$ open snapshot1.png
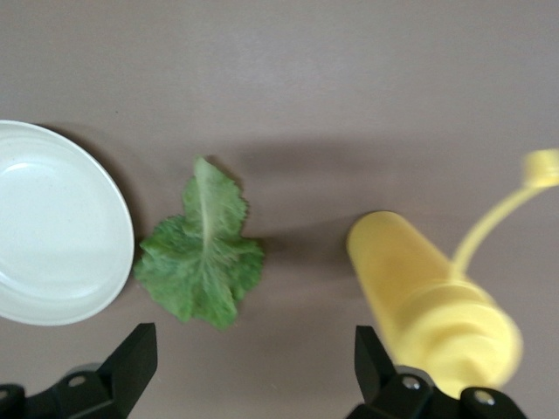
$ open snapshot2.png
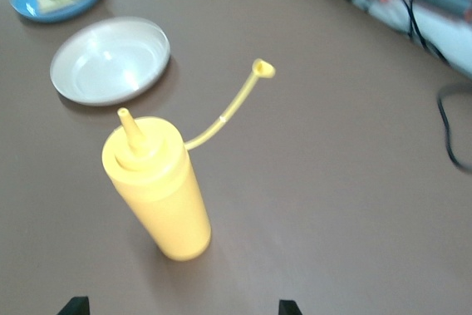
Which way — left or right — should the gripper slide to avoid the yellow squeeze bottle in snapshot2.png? right
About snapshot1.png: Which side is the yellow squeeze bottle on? right
